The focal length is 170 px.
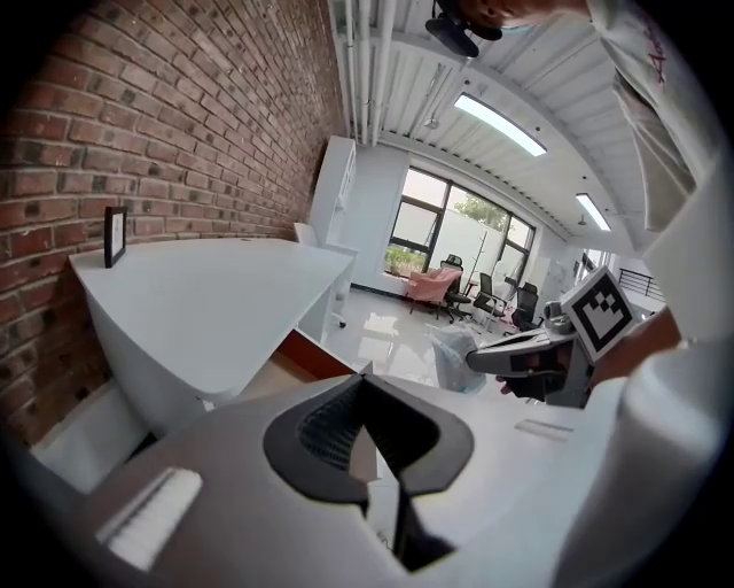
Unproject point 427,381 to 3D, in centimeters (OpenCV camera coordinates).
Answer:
(54.5, 76.1, 131.7)

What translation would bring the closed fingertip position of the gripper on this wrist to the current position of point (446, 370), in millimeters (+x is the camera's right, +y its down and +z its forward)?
(92, 40, 73)

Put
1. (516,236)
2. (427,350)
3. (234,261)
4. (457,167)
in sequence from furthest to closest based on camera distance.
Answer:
(516,236) > (457,167) > (427,350) > (234,261)

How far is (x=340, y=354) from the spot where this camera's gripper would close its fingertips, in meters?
1.33

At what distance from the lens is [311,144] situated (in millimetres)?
1249

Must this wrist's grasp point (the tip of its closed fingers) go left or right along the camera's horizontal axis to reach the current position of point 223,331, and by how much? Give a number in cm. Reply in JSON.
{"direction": "left", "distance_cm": 15.5}

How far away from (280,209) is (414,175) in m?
2.93

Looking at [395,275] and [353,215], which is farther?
[395,275]

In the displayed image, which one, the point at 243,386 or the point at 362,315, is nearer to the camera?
the point at 243,386

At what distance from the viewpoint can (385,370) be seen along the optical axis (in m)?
1.33

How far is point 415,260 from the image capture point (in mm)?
3443

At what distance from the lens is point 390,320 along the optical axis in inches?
90.04

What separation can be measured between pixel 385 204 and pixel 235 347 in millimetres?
3223

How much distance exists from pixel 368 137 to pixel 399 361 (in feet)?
10.46

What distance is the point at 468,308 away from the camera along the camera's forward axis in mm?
3398

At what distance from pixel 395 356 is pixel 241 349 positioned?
156.7cm

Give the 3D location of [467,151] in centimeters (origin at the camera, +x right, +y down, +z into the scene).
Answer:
(181.8, -244.8, 224.3)

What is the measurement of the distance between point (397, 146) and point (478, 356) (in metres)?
3.56

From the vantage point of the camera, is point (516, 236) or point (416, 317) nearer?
point (416, 317)

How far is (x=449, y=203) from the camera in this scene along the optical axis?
10.172 feet

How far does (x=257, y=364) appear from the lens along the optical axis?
13.2 centimetres

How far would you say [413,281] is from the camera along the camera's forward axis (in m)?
2.90

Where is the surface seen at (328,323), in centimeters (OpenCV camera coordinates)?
(-28.4, 26.3, 141.8)

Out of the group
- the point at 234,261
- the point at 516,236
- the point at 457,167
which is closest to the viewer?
the point at 234,261

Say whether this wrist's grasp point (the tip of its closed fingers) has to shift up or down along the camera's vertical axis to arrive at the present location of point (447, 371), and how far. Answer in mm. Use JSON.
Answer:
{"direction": "down", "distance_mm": 41}

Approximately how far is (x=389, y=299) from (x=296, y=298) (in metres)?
2.96

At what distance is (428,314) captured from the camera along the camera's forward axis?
2972 mm
